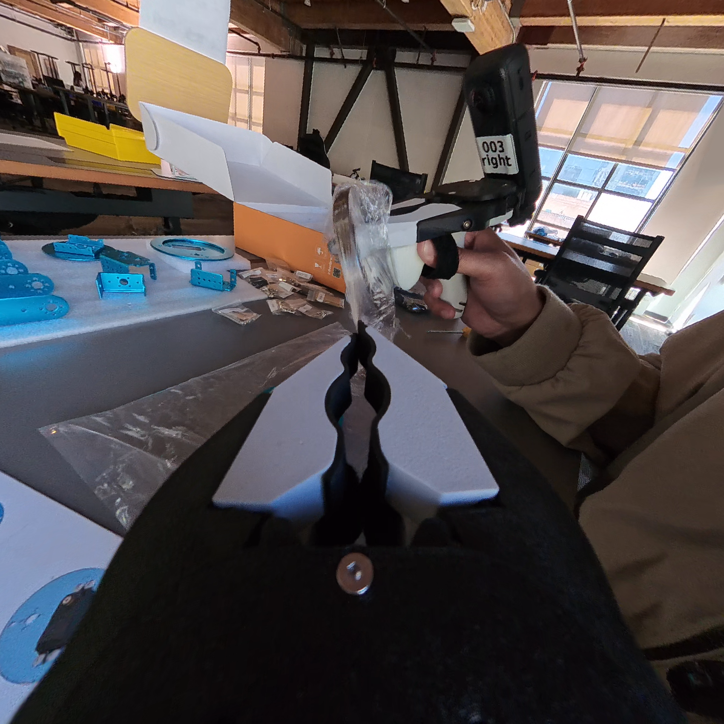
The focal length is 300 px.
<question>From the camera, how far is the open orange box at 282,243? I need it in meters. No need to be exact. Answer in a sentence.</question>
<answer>In camera coordinates, the open orange box at 282,243 has a depth of 0.56 m.</answer>
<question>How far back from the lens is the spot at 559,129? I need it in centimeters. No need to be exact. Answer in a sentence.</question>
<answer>The spot at 559,129 appears at a camera distance of 496 cm.</answer>
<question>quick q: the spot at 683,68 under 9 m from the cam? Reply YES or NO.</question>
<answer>YES.</answer>
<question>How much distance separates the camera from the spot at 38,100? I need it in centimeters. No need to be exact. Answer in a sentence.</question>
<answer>From where the picture was taken, the spot at 38,100 is about 481 cm away.</answer>
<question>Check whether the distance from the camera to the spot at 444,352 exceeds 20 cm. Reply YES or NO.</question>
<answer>YES.</answer>
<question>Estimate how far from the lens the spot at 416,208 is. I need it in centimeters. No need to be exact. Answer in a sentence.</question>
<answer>In this image, the depth of the spot at 416,208 is roughly 25 cm.</answer>
